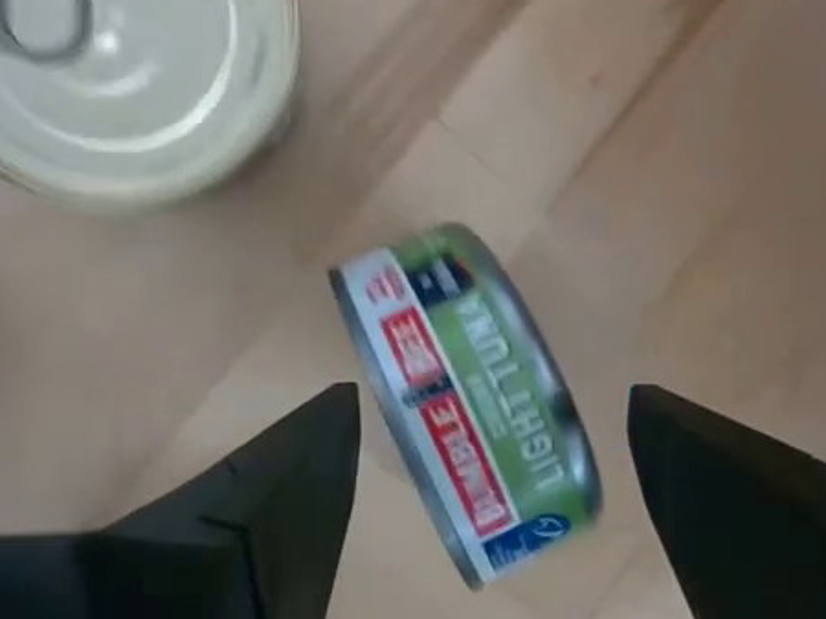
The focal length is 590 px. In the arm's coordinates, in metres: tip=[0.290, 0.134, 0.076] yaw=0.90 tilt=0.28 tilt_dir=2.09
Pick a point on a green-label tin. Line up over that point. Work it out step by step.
Green-label tin: at (474, 408)
Spot straight below the gripper: (496, 410)
Offset right in the image ≈ -0.004 m
Offset up in the image ≈ 0.000 m
Image right, in the arm's axes = (cos(yaw), sin(yaw)) = (cos(0.90), sin(0.90)) = (0.622, 0.783)
Image up, in the arm's axes = (-sin(yaw), cos(yaw)) = (-0.783, 0.622)
Move = offset right · image right + offset up · image up = -0.004 · (0.622, 0.783) + 0.000 · (-0.783, 0.622) = (-0.002, -0.003) m
New position = tip + move = (0.290, 0.134) + (-0.002, -0.003) = (0.288, 0.131) m
Length of the move = √((-0.002)² + (-0.003)²) = 0.004 m
Lined up before the move (within 0.02 m)? 0.004 < 0.02, so yes
